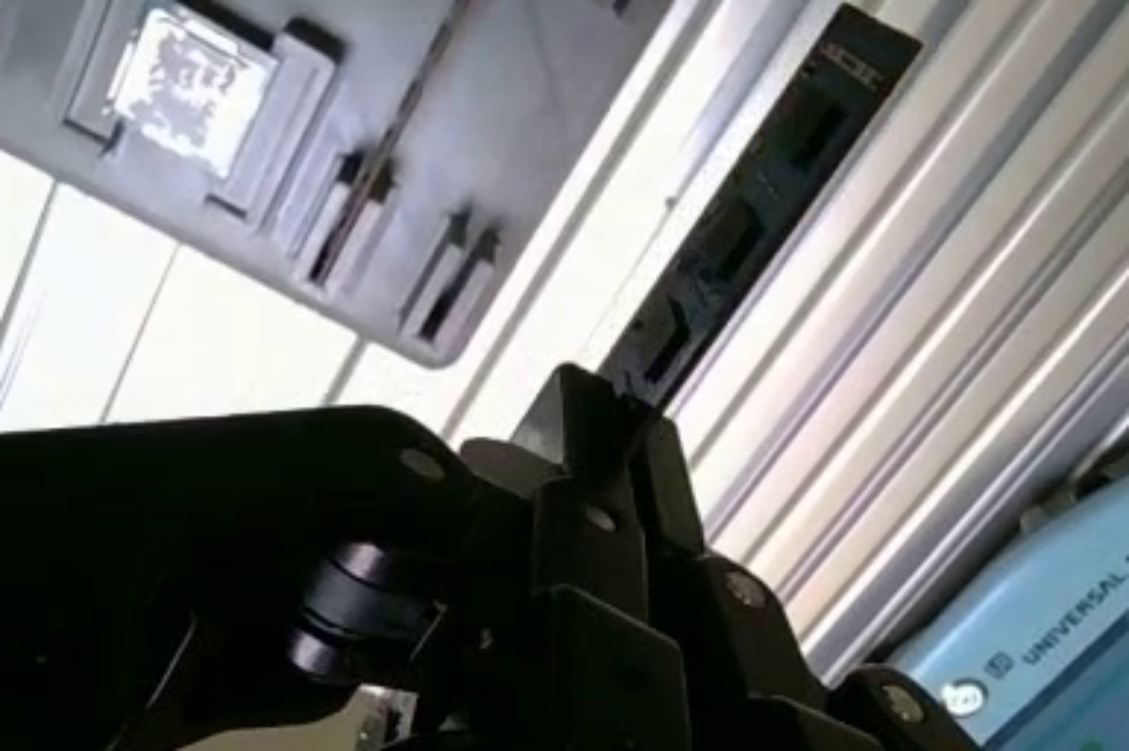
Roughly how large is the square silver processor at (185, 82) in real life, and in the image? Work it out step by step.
Physical size: about 3.7 cm
Edges: (126, 51), (253, 118)
Size in the image = sqrt((253 - 126)^2 + (118 - 51)^2) = 144 px
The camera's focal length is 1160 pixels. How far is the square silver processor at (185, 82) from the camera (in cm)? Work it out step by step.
Depth = focal length * physical size / size in the image = 1160 * 3.7 / 144 = 29.8 cm
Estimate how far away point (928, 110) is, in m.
0.34
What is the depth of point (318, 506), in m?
0.10
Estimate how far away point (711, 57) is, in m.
0.34
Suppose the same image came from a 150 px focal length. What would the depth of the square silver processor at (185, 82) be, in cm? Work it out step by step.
Depth = focal length * physical size / size in the image = 150 * 3.7 / 144 = 3.9 cm
